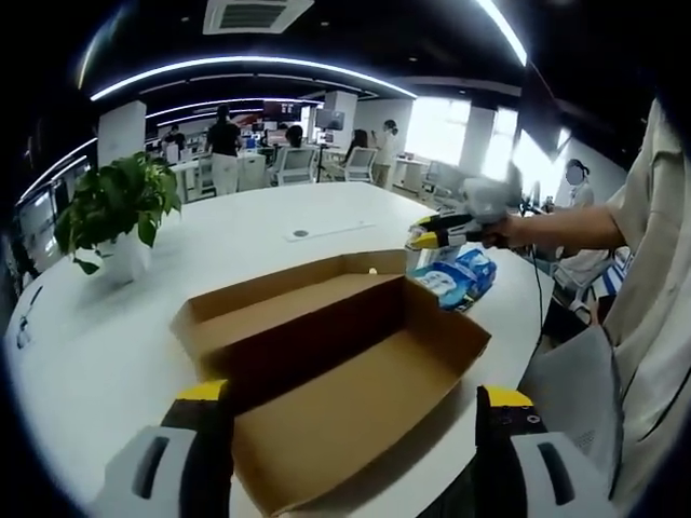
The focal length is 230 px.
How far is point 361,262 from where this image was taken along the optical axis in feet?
1.333

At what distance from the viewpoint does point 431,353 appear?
312 millimetres

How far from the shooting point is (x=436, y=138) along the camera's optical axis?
390.7 centimetres

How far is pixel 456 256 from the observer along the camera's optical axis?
53.5cm

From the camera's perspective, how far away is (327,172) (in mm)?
3088

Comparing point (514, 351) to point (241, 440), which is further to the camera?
point (514, 351)

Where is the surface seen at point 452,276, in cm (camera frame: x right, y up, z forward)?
(19.5, 1.0, 43.2)

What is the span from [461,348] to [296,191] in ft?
3.105

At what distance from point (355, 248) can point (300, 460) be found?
1.550 feet

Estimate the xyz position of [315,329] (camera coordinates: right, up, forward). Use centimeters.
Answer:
(-4.6, -5.5, 25.3)

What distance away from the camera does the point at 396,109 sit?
4251mm

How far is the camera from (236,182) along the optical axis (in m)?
2.327

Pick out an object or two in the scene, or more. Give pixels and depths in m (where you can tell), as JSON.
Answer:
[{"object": "blue-and-white soft pack", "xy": [459, 275], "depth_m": 0.434}, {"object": "white round desk", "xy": [216, 243], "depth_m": 0.510}, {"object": "potted plant", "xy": [119, 210]}]

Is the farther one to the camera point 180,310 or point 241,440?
point 180,310

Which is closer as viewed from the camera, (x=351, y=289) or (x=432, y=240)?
(x=351, y=289)

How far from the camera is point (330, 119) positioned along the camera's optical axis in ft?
9.689

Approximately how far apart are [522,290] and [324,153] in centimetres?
368.4

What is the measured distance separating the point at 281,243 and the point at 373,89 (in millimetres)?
5720
